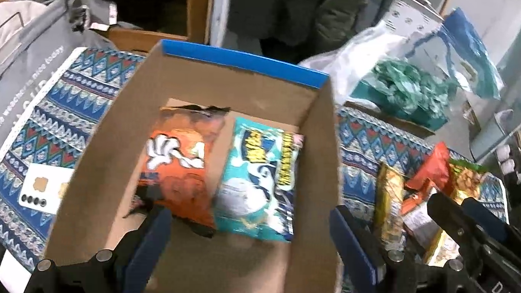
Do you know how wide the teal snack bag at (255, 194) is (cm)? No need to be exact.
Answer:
9 cm.
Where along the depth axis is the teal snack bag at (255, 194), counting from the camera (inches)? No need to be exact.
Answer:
11 in.
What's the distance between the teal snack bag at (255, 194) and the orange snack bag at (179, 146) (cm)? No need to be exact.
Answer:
10 cm.
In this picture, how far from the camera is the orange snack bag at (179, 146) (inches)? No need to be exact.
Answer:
9 in.
